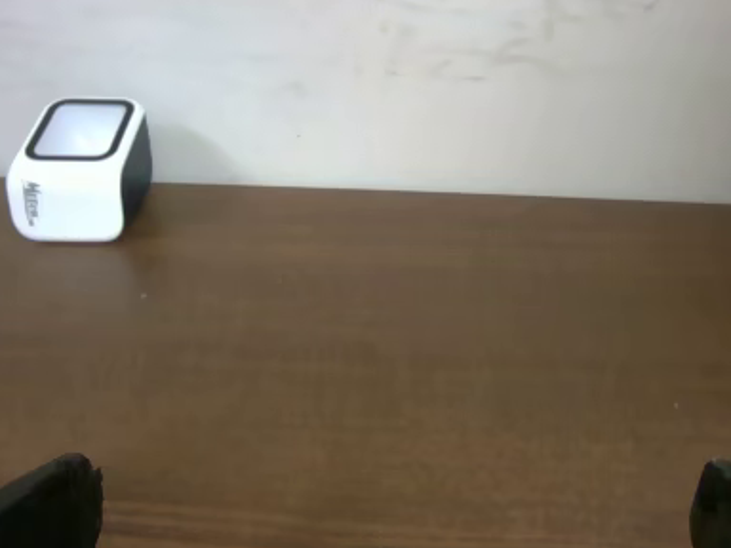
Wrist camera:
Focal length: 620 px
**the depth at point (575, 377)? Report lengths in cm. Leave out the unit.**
38.4

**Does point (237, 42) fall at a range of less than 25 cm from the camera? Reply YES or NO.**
NO

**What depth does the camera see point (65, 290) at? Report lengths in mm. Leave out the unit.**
464

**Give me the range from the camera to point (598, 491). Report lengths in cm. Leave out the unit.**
30.6

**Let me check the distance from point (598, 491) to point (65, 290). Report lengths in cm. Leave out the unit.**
38.6

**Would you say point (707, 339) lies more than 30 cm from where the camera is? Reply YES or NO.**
YES

